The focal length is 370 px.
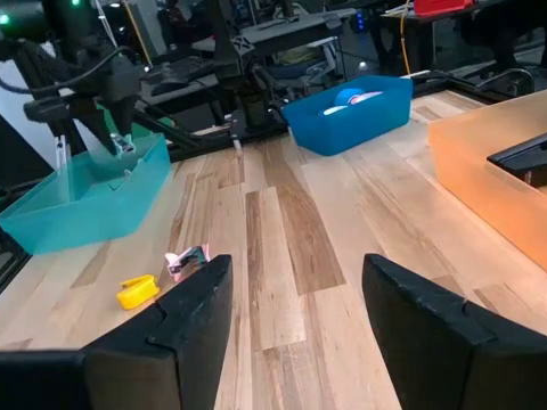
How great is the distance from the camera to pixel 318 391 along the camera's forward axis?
0.795 feet

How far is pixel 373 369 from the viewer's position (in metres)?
0.246

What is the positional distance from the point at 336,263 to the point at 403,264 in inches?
2.37

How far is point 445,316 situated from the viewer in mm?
68

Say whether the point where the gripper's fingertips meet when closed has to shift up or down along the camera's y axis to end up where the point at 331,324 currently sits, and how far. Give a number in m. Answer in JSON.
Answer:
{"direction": "down", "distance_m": 0.075}

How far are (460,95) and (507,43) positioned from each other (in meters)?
2.485

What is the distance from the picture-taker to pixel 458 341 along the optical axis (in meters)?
0.062

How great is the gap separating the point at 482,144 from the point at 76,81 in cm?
48.8

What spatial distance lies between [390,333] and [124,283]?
34.4 cm

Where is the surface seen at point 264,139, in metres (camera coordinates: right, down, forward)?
(-0.017, -0.128, 0.719)

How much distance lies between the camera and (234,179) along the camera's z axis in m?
0.586

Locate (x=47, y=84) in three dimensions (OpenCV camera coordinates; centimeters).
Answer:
(-39.4, -20.9, 63.1)

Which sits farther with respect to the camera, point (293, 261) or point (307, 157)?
point (307, 157)

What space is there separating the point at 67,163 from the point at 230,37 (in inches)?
14.86

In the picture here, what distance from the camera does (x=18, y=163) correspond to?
292.2 centimetres

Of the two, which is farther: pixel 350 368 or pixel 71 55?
pixel 71 55

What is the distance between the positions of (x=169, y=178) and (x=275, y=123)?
231mm

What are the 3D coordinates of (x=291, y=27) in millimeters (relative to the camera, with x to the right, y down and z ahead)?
(64, -649, 1348)

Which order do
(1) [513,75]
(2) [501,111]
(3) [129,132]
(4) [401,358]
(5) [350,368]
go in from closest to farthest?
(4) [401,358], (5) [350,368], (2) [501,111], (3) [129,132], (1) [513,75]

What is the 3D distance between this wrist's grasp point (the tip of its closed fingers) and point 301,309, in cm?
21.2

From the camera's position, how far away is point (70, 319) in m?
0.371

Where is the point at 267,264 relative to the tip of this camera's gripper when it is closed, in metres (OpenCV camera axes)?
(-0.015, 0.042, 0.265)

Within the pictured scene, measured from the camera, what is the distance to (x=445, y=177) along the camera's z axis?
411 mm

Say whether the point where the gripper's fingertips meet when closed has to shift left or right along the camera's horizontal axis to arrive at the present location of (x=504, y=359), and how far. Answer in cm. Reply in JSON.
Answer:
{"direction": "right", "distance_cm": 2.4}

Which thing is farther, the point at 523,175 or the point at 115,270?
the point at 115,270

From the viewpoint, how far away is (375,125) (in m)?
0.583

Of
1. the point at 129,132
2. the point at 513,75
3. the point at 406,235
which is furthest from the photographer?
the point at 513,75
